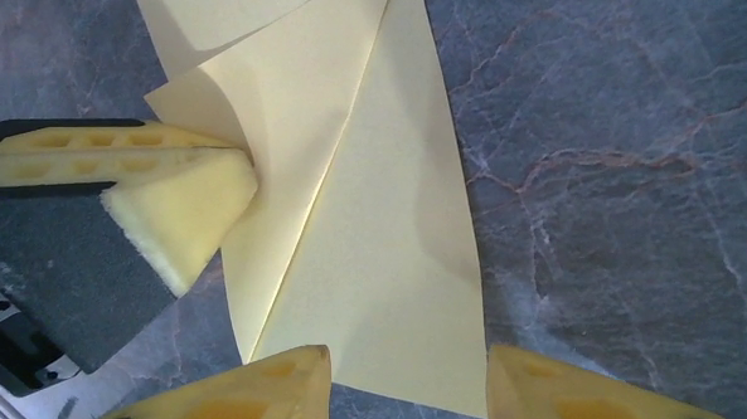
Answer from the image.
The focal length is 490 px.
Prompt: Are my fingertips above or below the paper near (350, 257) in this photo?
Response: The fingertips appear below the paper near (350, 257) in the photo.

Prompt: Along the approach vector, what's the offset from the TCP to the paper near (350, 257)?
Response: It's 1.6 inches.

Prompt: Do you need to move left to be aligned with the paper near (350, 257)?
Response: yes

